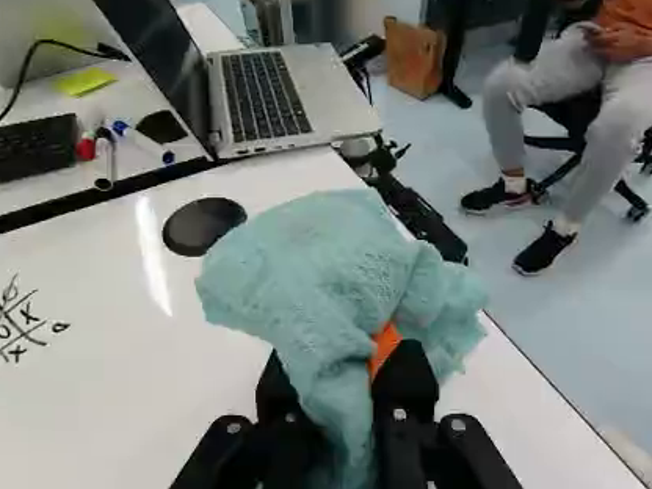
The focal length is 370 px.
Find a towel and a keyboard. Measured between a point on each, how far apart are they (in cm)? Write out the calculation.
Towel: pixel (318, 271), depth ≈ 11.6 cm
Keyboard: pixel (267, 110), depth ≈ 52.4 cm
Gap across the image ≈ 24.1 cm
Depth gap = 52.4 - 11.6 = 40.8 cm
Straight-line distance = sqrt(gap across the image^2 + depth gap^2) = sqrt(24.1^2 + 40.8^2) = 47.4 cm
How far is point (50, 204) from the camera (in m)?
0.43
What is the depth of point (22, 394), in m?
0.28
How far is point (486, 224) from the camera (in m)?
1.51
